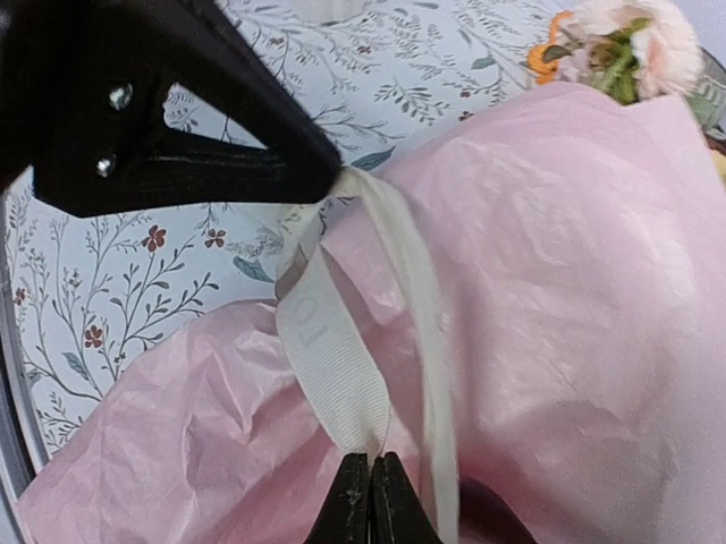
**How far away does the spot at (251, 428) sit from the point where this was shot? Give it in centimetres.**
Somewhere near 11.6cm.

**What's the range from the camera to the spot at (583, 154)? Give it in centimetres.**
Roughly 11.7cm.

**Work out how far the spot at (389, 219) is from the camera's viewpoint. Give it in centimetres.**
Roughly 11.8cm from the viewpoint.

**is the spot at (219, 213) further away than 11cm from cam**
yes

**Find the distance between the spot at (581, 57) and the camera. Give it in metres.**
Roughly 0.192m.

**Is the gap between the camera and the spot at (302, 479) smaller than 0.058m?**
no

